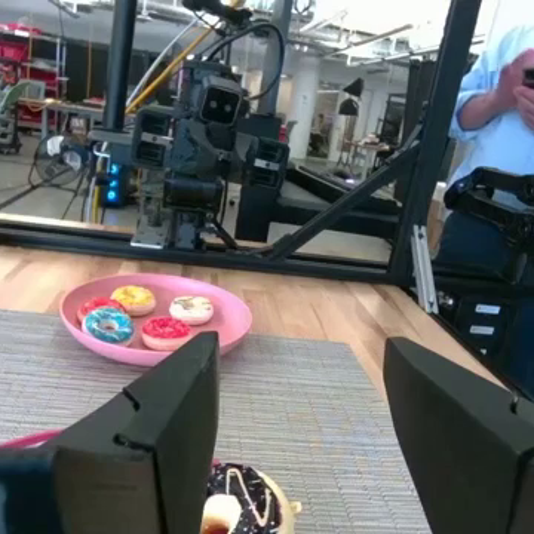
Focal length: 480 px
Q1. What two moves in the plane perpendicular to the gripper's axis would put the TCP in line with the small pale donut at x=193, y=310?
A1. left 92 millimeters and down 169 millimeters

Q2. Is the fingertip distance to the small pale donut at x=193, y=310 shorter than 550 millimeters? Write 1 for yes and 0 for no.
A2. 1

